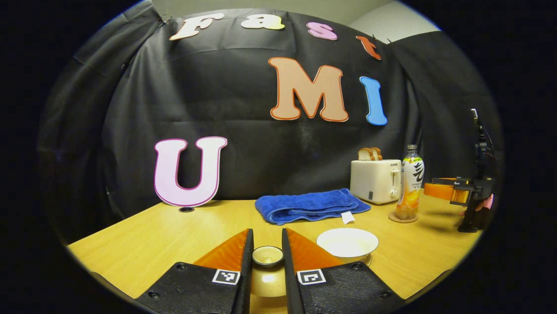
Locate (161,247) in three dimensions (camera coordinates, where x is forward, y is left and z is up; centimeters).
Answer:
(18.4, 21.0, -18.9)

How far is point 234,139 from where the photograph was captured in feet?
1.87

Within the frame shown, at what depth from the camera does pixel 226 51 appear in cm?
52.5

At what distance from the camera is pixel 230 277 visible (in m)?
0.06

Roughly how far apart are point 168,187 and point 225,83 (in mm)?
489

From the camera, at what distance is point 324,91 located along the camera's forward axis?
59.6 cm

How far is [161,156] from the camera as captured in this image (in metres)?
0.47

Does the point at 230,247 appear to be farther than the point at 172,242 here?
No

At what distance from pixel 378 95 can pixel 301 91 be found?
45.1 cm

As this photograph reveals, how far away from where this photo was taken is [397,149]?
669 mm

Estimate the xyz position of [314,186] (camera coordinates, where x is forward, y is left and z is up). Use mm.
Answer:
(637, -149, -138)

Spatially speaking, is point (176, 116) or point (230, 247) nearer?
point (230, 247)

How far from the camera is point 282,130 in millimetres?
590

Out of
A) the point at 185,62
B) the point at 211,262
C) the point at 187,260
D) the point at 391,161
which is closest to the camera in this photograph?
the point at 211,262

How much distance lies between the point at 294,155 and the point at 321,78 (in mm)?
399

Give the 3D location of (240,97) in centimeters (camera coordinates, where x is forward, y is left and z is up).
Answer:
(54.9, 14.1, 25.5)

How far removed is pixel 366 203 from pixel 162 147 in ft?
2.54

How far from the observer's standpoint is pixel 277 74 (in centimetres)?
56.3

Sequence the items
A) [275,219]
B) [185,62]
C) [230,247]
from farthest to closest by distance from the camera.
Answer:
[185,62], [275,219], [230,247]

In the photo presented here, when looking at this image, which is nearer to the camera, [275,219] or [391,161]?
[275,219]

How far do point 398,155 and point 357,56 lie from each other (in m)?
0.66

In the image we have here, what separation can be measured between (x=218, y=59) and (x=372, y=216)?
0.85 metres

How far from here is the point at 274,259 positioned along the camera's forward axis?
0.299 ft
